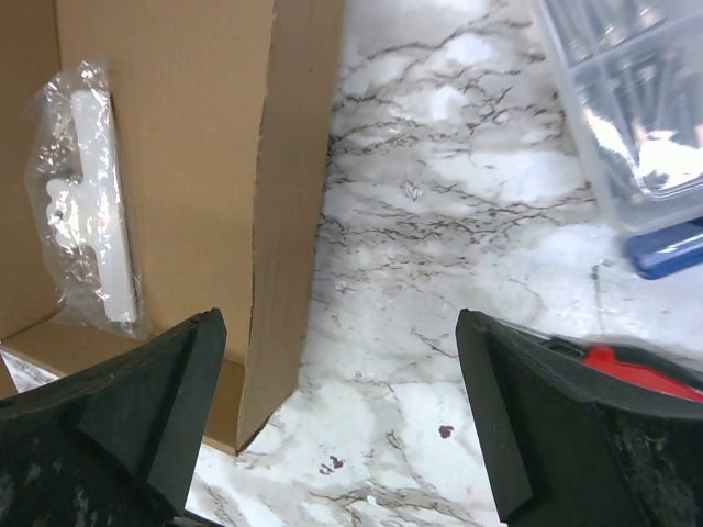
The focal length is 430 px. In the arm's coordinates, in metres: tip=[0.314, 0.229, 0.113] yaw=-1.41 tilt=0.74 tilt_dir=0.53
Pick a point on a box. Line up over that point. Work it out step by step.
Box: pixel (223, 82)
Spot straight below the gripper: (401, 269)
Error right in the image ≈ -0.100 m
Error up in the image ≈ 0.106 m
Image right, in the arm's axes = (cos(yaw), sin(yaw)) = (cos(-1.41), sin(-1.41)) = (0.160, -0.987)
Image up, in the arm's axes = (-sin(yaw), cos(yaw)) = (0.987, 0.160)
Move = error right × image right + error up × image up = -0.100 × (0.160, -0.987) + 0.106 × (0.987, 0.160) = (0.089, 0.116) m
Target = tip + move = (0.314, 0.229) + (0.089, 0.116) = (0.403, 0.345) m
Distance to move = √(0.089² + 0.116²) = 0.146 m
Lined up before the move (within 0.02 m)? 0.146 ≥ 0.02, so no
